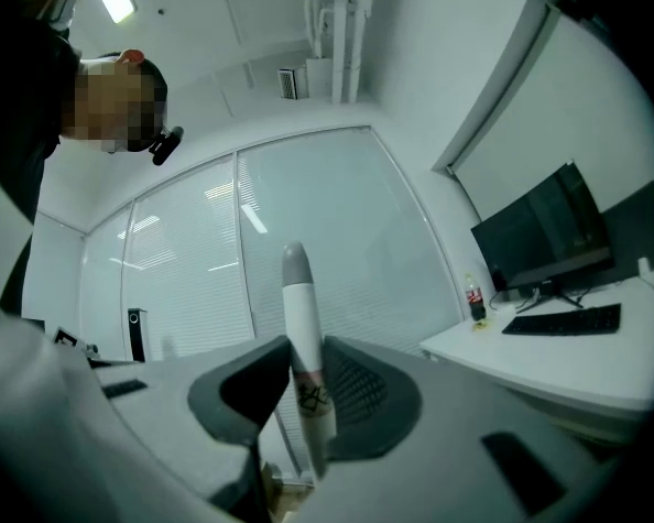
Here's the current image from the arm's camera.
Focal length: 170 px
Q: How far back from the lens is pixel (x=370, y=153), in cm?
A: 107.4 centimeters
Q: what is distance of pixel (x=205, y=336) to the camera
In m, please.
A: 0.739 meters
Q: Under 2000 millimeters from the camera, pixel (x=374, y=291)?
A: yes
